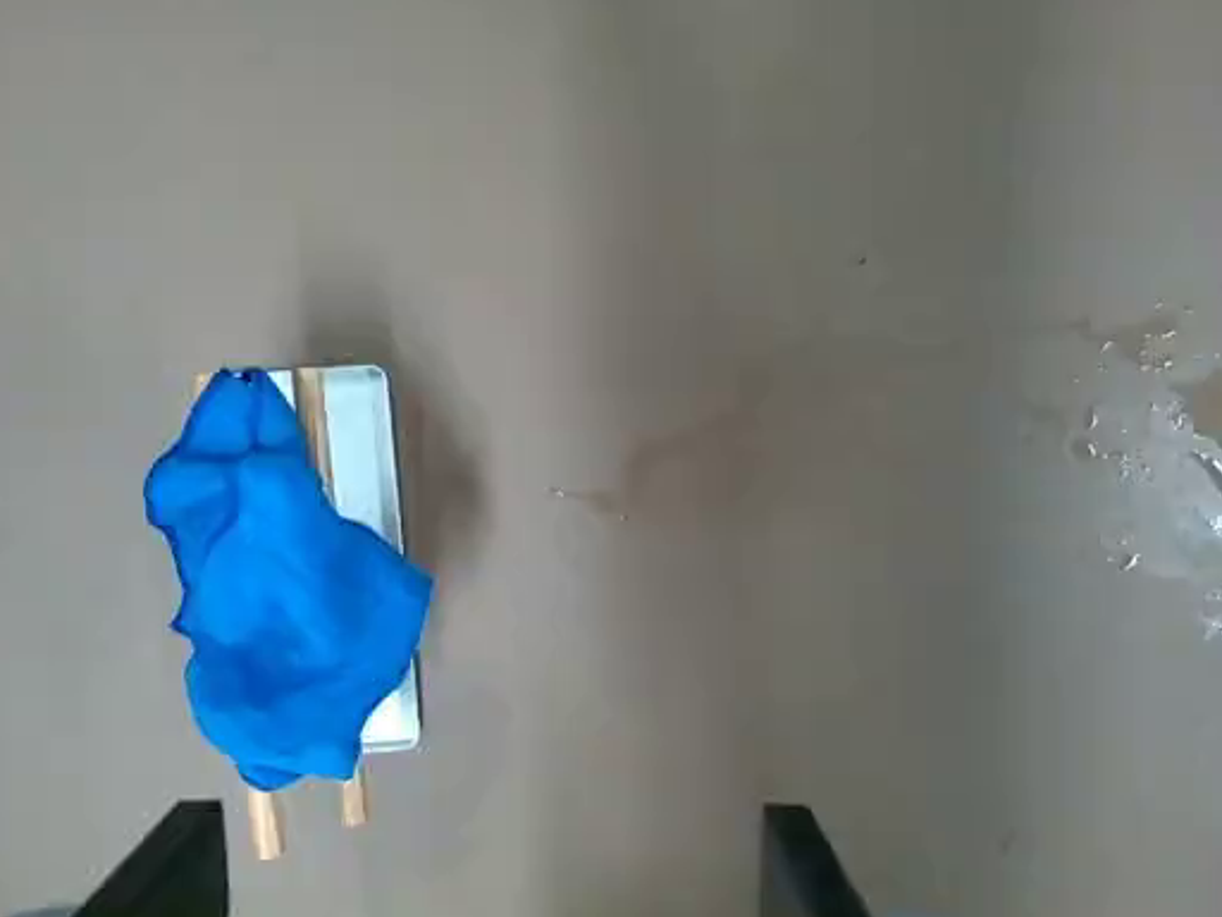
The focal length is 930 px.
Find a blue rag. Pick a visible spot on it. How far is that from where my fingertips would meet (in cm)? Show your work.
Where the fingertips would meet: pixel (499, 820), depth ≈ 15.6 cm
Blue rag: pixel (301, 612), depth ≈ 41.6 cm
Ahead = object depth − fingertip depth = 41.6 − 15.6 = 26.0 cm
Right of the fingertips ≈ -10.2 cm
Down from the fingertips ≈ -0.9 cm
Straight-line distance = √(ahead² + right² + down²) = √(26.0² + (-10.2)² + (-0.9)²) = 27.9 cm
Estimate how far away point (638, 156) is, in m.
0.54
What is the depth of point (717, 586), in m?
0.59
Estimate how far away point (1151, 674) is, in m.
0.61
